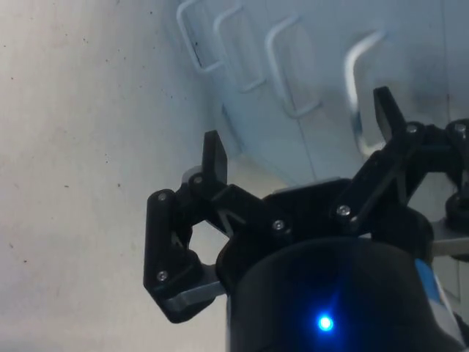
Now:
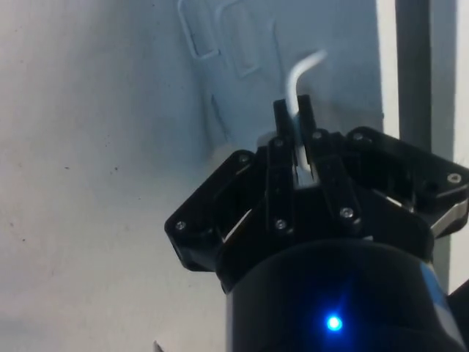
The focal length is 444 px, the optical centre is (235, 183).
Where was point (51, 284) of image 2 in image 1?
[56, 305]
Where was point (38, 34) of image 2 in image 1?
[29, 50]
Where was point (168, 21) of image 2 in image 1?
[169, 30]
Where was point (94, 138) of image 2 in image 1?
[93, 155]
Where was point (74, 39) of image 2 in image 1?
[67, 53]
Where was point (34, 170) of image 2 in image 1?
[32, 190]
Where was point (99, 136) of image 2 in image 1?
[99, 152]
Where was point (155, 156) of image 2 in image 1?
[160, 171]
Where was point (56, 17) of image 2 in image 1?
[47, 30]
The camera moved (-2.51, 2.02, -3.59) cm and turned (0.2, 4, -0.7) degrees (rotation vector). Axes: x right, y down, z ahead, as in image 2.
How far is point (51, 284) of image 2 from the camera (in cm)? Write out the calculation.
Match in image 1: (56, 305)
Lens distortion: small
With the camera's turn undone = (56, 305) rotated by (-0.2, -4, 0.7) degrees = (17, 308)
Disparity in x = 17 - 51 = -34 px
Pixels from centre = 17 - 235 = -218 px
Depth = (focal length × move right - pixels from centre × move ahead) / disparity = (444 × (-2.51) - (-218) × (-3.59)) / (-34) = (-1114.44 - 782.62) / (-34) = -1897.06 / (-34) = 55.8 cm
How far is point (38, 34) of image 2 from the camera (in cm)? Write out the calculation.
Match in image 1: (29, 50)
Lens distortion: small
With the camera's turn undone = (29, 50) rotated by (-0.2, -4, 0.7) degrees = (-8, 44)
Disparity in x = -8 - 38 = -46 px
Pixels from centre = -8 - 235 = -243 px
Depth = (focal length × move right - pixels from centre × move ahead) / disparity = (444 × (-2.51) - (-243) × (-3.59)) / (-46) = (-1114.44 - 872.37) / (-46) = -1986.81 / (-46) = 43.2 cm
